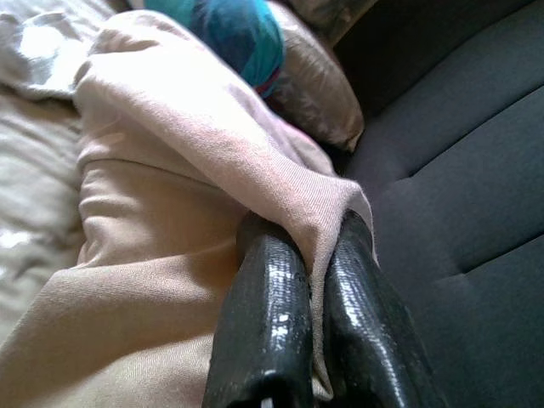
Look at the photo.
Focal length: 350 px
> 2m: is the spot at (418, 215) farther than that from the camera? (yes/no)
no
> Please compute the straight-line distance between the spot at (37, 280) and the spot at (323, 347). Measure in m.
Close to 0.28m.
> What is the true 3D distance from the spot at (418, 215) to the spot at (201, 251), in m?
Close to 0.64m.
